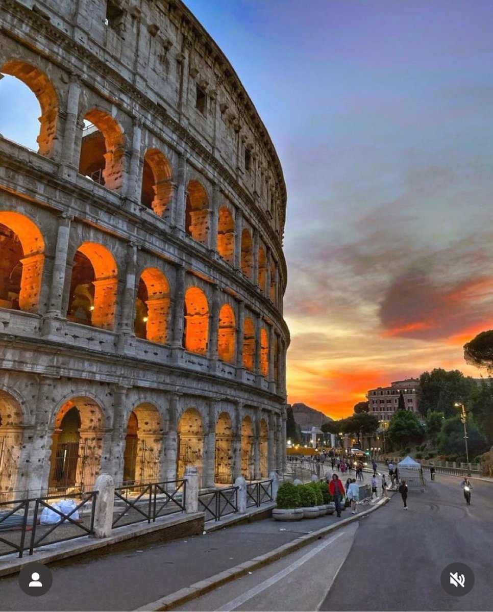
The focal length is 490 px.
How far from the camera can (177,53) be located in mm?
23234

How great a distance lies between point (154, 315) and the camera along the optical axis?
819 inches

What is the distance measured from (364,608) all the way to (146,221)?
50.6 feet

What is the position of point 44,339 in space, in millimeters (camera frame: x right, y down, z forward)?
(-6030, 1011, 14602)

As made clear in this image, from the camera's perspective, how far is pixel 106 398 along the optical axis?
16.9 m

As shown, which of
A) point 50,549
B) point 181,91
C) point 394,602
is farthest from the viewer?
point 181,91

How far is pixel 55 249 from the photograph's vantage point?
1595 cm

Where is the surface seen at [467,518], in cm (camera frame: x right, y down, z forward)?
(894, 859, 1980)

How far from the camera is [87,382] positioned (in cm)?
1619

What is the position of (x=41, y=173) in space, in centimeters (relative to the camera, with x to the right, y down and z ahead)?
(-641, -414, 1533)

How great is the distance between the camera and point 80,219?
16.8 metres

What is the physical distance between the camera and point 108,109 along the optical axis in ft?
61.7

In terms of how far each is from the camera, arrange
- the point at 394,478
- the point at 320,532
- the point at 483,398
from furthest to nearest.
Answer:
the point at 483,398 > the point at 394,478 > the point at 320,532

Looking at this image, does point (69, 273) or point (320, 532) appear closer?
point (320, 532)

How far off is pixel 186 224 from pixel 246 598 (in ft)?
76.9

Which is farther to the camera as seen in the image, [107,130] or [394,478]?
[394,478]

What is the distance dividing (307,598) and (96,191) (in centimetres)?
1482

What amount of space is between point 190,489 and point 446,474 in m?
53.1

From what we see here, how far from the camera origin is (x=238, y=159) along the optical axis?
2877cm

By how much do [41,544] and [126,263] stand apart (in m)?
11.6

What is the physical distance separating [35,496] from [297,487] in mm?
8774

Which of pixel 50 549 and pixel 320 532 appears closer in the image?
pixel 50 549

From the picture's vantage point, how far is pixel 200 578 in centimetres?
790
